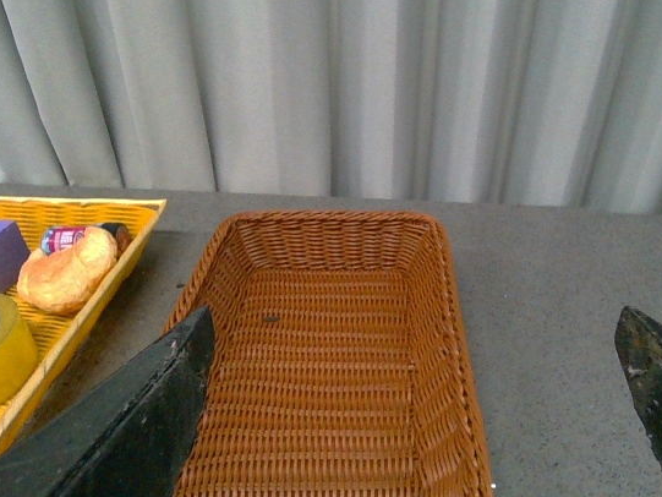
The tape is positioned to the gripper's left.
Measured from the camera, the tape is 39 cm away.
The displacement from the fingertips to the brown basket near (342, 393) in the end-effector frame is 3 cm to the left, 26 cm down and 19 cm forward.
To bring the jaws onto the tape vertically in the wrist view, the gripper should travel 22 cm down.
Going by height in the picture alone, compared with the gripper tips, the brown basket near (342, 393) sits lower.
